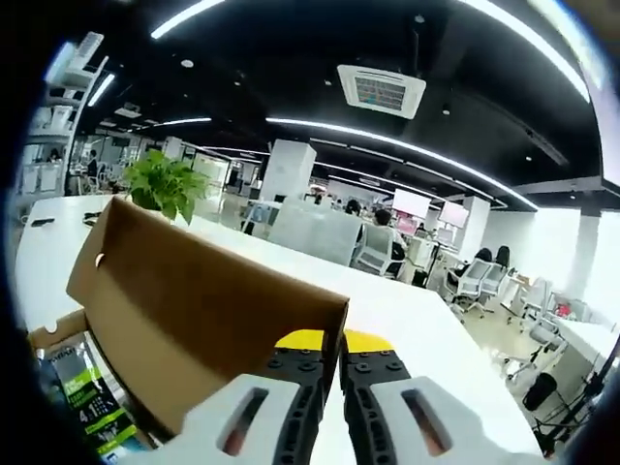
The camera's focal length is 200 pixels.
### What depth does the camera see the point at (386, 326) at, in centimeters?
50.1 cm

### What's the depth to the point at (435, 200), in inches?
186.8 in

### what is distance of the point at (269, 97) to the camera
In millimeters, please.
2823 mm

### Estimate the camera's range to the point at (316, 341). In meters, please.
0.087 m

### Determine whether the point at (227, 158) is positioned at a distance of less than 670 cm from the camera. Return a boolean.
true

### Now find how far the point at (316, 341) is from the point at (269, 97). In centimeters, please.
378.7 cm

